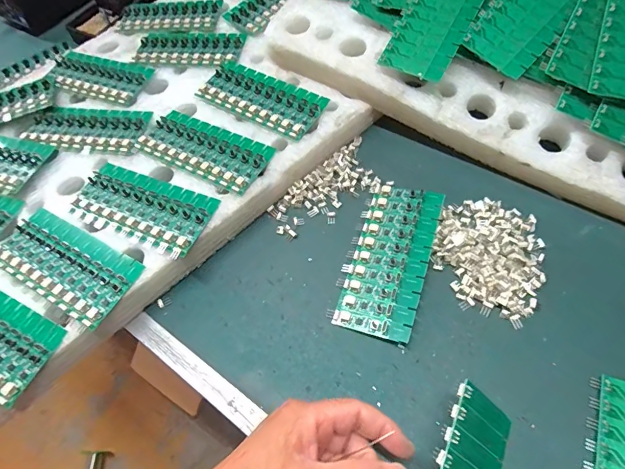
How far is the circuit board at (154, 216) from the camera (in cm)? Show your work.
Opposite edges: (83, 186), (202, 231)
Actual size: about 11.7 cm
Size in the image = sqrt((202 - 83)^2 + (231 - 186)^2) = 127 px
Focal length: about 400 px
Distance = focal length * actual size / size in the image = 400 * 11.7 / 127 = 36.9 cm
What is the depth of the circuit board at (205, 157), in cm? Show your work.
Opposite edges: (148, 130), (262, 173)
Actual size: about 12.2 cm
Size in the image = sqrt((262 - 148)^2 + (173 - 130)^2) = 122 px
Distance = focal length * actual size / size in the image = 400 * 12.2 / 122 = 40.0 cm
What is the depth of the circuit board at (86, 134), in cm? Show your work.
Opposite edges: (29, 126), (143, 134)
Actual size: about 12.2 cm
Size in the image = sqrt((143 - 29)^2 + (134 - 126)^2) = 114 px
Distance = focal length * actual size / size in the image = 400 * 12.2 / 114 = 42.8 cm
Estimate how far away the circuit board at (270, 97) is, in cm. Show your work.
Opposite edges: (210, 77), (317, 123)
Actual size: about 12.4 cm
Size in the image = sqrt((317 - 210)^2 + (123 - 77)^2) = 116 px
Distance = focal length * actual size / size in the image = 400 * 12.4 / 116 = 42.8 cm
